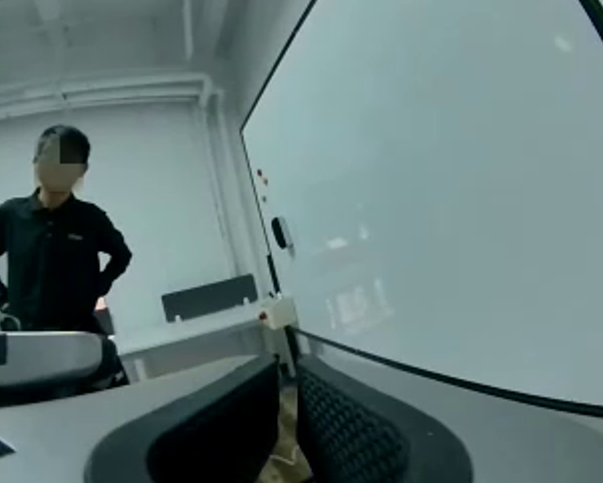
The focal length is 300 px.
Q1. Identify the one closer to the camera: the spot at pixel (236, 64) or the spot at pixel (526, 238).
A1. The spot at pixel (526, 238)

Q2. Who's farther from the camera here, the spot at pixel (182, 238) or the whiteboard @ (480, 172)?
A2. The spot at pixel (182, 238)

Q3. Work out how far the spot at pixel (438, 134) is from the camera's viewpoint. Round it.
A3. 43 cm

